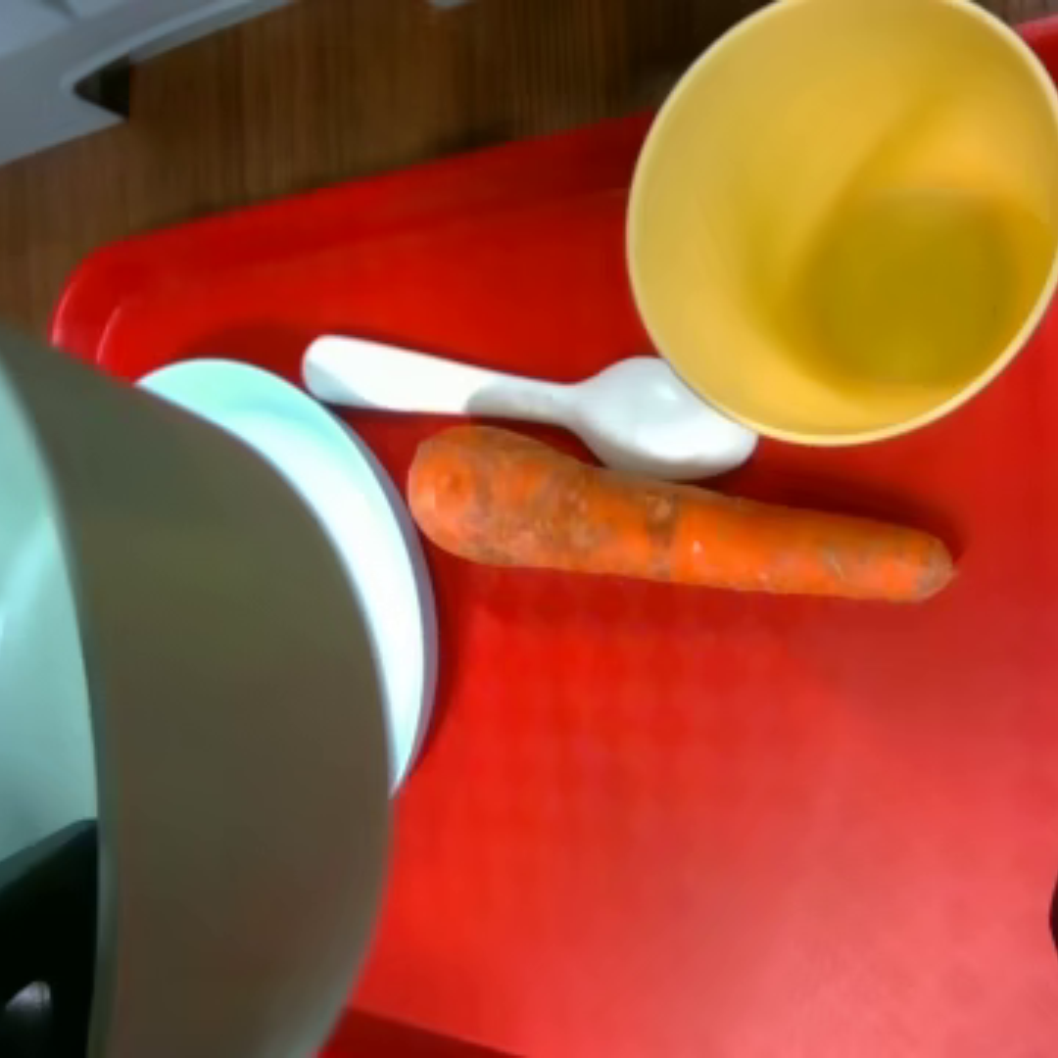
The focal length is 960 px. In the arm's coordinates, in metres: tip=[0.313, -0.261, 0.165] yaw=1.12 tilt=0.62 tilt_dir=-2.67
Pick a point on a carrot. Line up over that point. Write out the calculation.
Carrot: at (512, 504)
Where the gripper would land: (928, 615)
Offset right in the picture ≈ -0.099 m
Offset up in the picture ≈ 0.026 m
Picture right, in the arm's axes = (cos(yaw), sin(yaw)) = (cos(1.12), sin(1.12)) = (0.436, 0.900)
Picture up, in the arm's axes = (-sin(yaw), cos(yaw)) = (-0.900, 0.436)
Move = offset right × picture right + offset up × picture up = -0.099 × (0.436, 0.900) + 0.026 × (-0.900, 0.436) = (-0.067, -0.078) m
New position = tip + move = (0.313, -0.261) + (-0.067, -0.078) = (0.246, -0.339) m
Distance to move = √((-0.067)² + (-0.078)²) = 0.103 m
Lined up before the move (within 0.02 m)? 0.103 ≥ 0.02, so no
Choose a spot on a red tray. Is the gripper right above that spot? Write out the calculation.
Red tray: at (747, 794)
Where the gripper would land: (928, 615)
Offset right in the picture ≈ -0.047 m
Offset up in the picture ≈ -0.055 m
Picture right, in the arm's axes = (cos(yaw), sin(yaw)) = (cos(1.12), sin(1.12)) = (0.436, 0.900)
Picture up, in the arm's axes = (-sin(yaw), cos(yaw)) = (-0.900, 0.436)
Move = offset right × picture right + offset up × picture up = -0.047 × (0.436, 0.900) + (-0.055) × (-0.900, 0.436) = (0.029, -0.066) m
New position = tip + move = (0.313, -0.261) + (0.029, -0.066) = (0.342, -0.327) m
Distance to move = √(0.029² + (-0.066)²) = 0.072 m
Lined up (within 0.02 m)? 0.072 ≥ 0.02, so no
